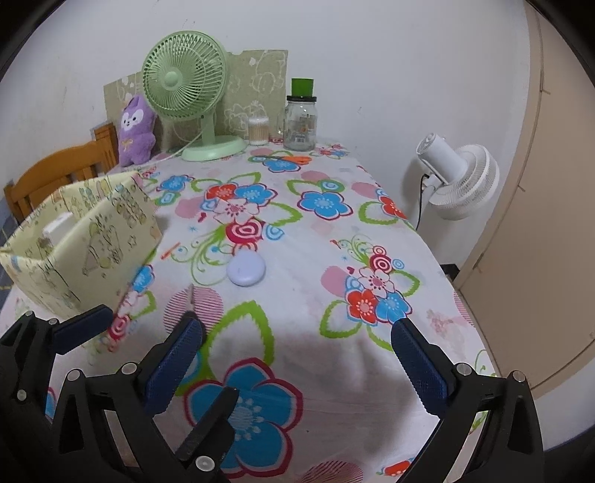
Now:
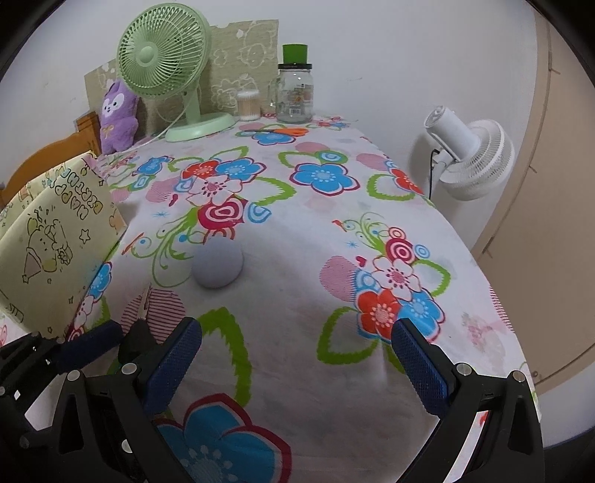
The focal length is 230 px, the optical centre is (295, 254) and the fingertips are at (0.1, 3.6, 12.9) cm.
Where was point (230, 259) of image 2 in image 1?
[255, 266]
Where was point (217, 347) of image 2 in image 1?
[248, 326]
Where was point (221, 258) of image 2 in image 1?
[249, 265]
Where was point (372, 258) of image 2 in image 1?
[359, 268]
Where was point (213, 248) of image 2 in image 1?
[241, 257]
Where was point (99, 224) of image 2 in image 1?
[143, 233]
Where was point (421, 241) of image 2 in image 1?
[398, 257]
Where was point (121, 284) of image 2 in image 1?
[165, 282]
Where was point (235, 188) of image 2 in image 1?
[253, 211]
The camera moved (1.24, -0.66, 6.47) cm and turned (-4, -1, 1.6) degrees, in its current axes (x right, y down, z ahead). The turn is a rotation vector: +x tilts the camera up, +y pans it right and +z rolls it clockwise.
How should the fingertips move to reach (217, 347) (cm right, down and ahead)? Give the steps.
Same point in image 1: (248, 326)
Lens distortion: too large to triangulate
Estimated depth: about 12.3 cm
Right of the camera: about -4.7 cm
Down from the camera: about 5.5 cm
Offset = (right, down, depth) - fingertips = (-4.7, 5.5, 12.3) - (0.1, 3.6, 12.9) = (-4.8, 1.9, -0.6) cm
Between the fingers? maybe
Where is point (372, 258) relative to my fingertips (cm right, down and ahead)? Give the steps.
Same point in image 1: (359, 268)
Lens distortion: small
Without the rotation = (359, 268) rotated by (4, 1, -1.6) degrees = (363, 250)
Shift in x = 363 - 372 = -9 px, too small to triangulate
Estimated depth: about 17.1 cm
Right of the camera: about 6.0 cm
Down from the camera: about 0.3 cm
Offset = (right, down, depth) - fingertips = (6.0, 0.3, 17.1) - (0.1, 3.6, 12.9) = (5.9, -3.3, 4.2) cm
Between the fingers? no
